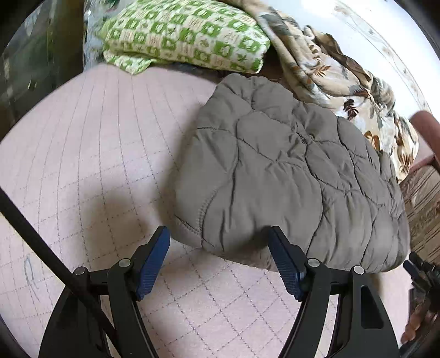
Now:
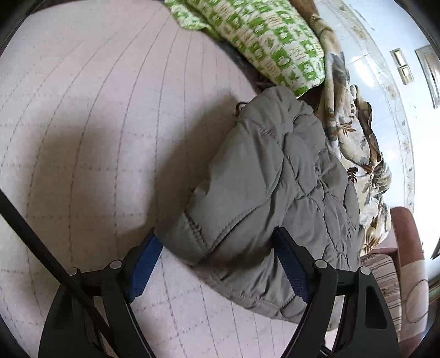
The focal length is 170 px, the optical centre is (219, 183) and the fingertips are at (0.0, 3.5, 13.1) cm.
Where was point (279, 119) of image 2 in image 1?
[228, 111]
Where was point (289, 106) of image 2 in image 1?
[241, 90]
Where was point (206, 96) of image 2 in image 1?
[180, 120]
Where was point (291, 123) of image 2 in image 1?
[245, 104]
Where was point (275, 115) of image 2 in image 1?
[222, 110]
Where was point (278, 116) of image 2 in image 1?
[226, 109]
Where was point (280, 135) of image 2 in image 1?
[230, 124]
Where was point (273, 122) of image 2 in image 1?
[220, 117]
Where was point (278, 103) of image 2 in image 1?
[225, 97]
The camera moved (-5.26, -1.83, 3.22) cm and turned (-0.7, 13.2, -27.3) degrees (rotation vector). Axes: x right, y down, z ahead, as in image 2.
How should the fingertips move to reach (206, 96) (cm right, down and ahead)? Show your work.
In image 1: (180, 120)
Lens distortion: small
Corrected for the turn = (180, 120) rotated by (0.7, -13.2, 27.3) degrees = (174, 93)
Disparity in x = 174 - 206 = -32 px
Pixels from centre = 174 - 219 = -45 px
Depth = (focal length * move right - pixels from centre * move ahead) / disparity = (170 * (-5.26) - (-45) * 3.22) / (-32) = (-894.2 - (-144.9)) / (-32) = -749.3 / (-32) = 23.4 cm
Right of the camera: about -1.9 cm
Down from the camera: about -13.2 cm
Offset = (right, down, depth) - fingertips = (-1.9, -13.2, 23.4) - (0.0, 3.5, 13.1) = (-1.9, -16.7, 10.3) cm
Is that point where the fingertips would close? no
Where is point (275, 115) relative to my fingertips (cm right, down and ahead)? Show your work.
In image 1: (222, 110)
Lens distortion: significant, but it mostly cancels in the depth
Corrected for the turn = (222, 110) rotated by (0.7, -13.2, 27.3) degrees = (218, 108)
Disparity in x = 218 - 275 = -57 px
Pixels from centre = 218 - 219 = -1 px
Depth = (focal length * move right - pixels from centre * move ahead) / disparity = (170 * (-5.26) - (-1) * 3.22) / (-57) = (-894.2 - (-3.22)) / (-57) = -890.98 / (-57) = 15.6 cm
Right of the camera: about 5.8 cm
Down from the camera: about -6.9 cm
Offset = (right, down, depth) - fingertips = (5.8, -6.9, 15.6) - (0.0, 3.5, 13.1) = (5.8, -10.4, 2.5) cm
Is that point where the fingertips would close? no
